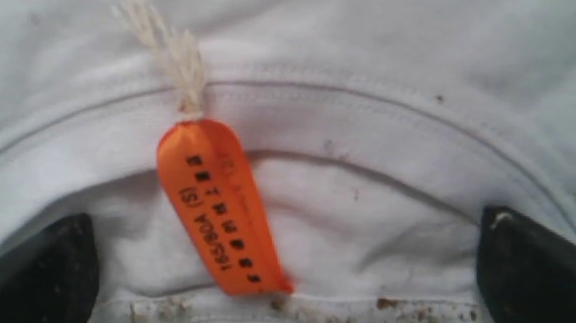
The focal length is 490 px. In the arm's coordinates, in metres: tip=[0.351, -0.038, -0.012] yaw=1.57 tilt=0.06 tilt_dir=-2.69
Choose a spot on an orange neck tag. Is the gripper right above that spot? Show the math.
Orange neck tag: at (205, 171)
Spot straight below the gripper: (288, 237)
Error right in the picture ≈ -0.017 m
Error up in the picture ≈ 0.025 m
Picture right, in the arm's axes = (cos(yaw), sin(yaw)) = (cos(1.57), sin(1.57)) = (0.001, 1.000)
Picture up, in the arm's axes = (-sin(yaw), cos(yaw)) = (-1.000, 0.001)
Move = error right × picture right + error up × picture up = -0.017 × (0.001, 1.000) + 0.025 × (-1.000, 0.001) = (-0.025, -0.017) m
Goal = tip + move = (0.351, -0.038) + (-0.025, -0.017) = (0.326, -0.055) m
Distance to move = √((-0.025)² + (-0.017)²) = 0.030 m
Lined up (within 0.02 m)? 0.030 ≥ 0.02, so no
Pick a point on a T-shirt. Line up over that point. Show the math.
T-shirt: at (400, 51)
Spot straight below the gripper: (288, 237)
Error right in the picture ≈ 0.025 m
Error up in the picture ≈ 0.048 m
Picture right, in the arm's axes = (cos(yaw), sin(yaw)) = (cos(1.57), sin(1.57)) = (0.001, 1.000)
Picture up, in the arm's axes = (-sin(yaw), cos(yaw)) = (-1.000, 0.001)
Move = error right × picture right + error up × picture up = 0.025 × (0.001, 1.000) + 0.048 × (-1.000, 0.001) = (-0.048, 0.025) m
Goal = tip + move = (0.351, -0.038) + (-0.048, 0.025) = (0.303, -0.013) m
Distance to move = √((-0.048)² + 0.025²) = 0.054 m
Lined up before the move (within 0.02 m)? 0.054 ≥ 0.02, so no
